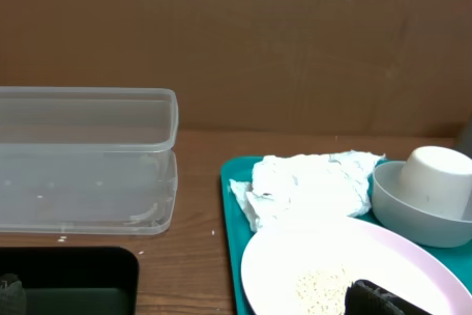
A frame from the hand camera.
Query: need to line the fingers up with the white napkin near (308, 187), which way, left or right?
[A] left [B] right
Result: [B]
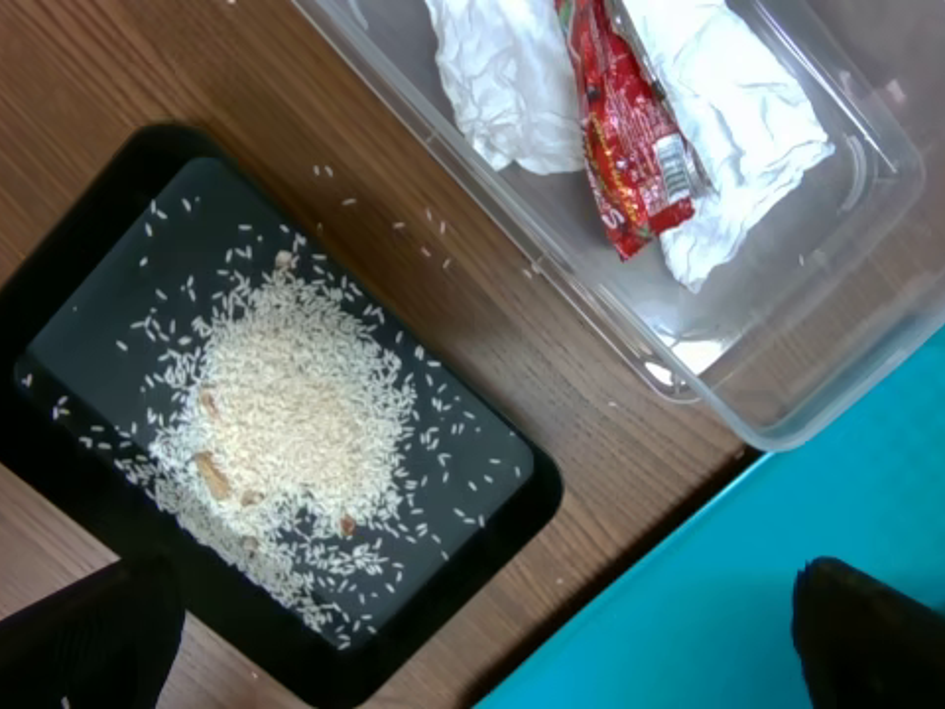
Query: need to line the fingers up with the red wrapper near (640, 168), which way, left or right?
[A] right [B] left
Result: [A]
